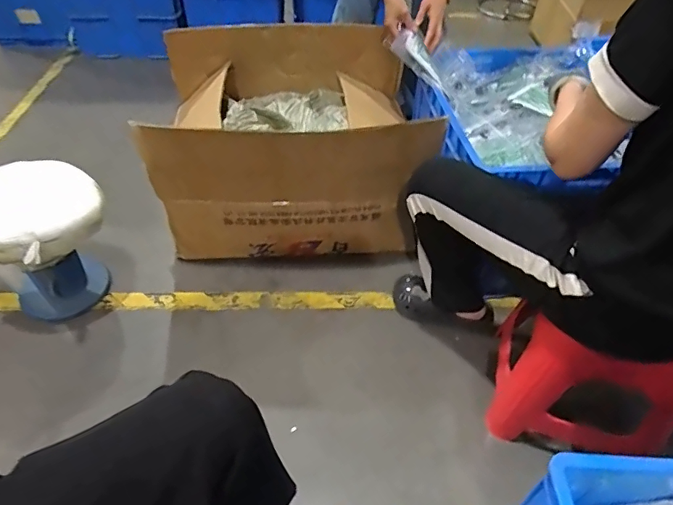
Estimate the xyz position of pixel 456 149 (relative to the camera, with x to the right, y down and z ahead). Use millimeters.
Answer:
(270, -231, 1092)

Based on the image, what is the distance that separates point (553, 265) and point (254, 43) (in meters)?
1.070

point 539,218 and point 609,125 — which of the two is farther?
point 539,218

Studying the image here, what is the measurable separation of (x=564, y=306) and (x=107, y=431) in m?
0.702

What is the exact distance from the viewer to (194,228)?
122.9 centimetres

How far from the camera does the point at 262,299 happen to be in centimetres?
120.7

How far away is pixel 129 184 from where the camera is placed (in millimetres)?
1169

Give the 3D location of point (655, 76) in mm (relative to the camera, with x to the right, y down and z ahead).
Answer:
(371, -204, 571)

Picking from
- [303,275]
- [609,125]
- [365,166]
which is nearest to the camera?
[609,125]

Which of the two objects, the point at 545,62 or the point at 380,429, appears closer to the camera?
the point at 380,429

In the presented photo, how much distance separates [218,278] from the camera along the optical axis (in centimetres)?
131.9

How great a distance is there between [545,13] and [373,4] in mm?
1465

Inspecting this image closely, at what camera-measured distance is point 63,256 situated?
1.027 m

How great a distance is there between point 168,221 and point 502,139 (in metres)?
0.850

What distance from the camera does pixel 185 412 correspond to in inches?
19.13

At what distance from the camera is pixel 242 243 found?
1242 mm

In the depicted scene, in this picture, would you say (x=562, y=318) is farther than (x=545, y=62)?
No

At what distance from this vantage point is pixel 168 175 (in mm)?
1100

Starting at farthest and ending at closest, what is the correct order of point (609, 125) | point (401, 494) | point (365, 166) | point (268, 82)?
1. point (268, 82)
2. point (365, 166)
3. point (401, 494)
4. point (609, 125)

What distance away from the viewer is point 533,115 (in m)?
1.145

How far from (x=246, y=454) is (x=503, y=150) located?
0.884 m

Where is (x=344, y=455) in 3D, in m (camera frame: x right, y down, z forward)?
(0.016, 0.400, 0.915)
